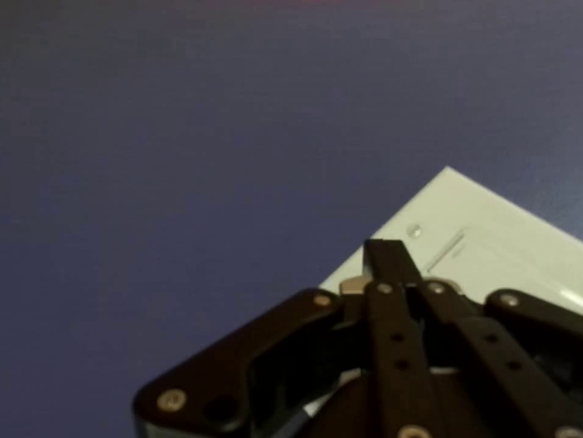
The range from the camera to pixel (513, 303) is 116 mm.
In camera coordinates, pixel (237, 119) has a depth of 293 mm.
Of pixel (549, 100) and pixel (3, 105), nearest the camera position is pixel (549, 100).
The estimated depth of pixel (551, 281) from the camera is 166 mm.
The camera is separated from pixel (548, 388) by 78 mm.
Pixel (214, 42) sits 366 mm from the camera.
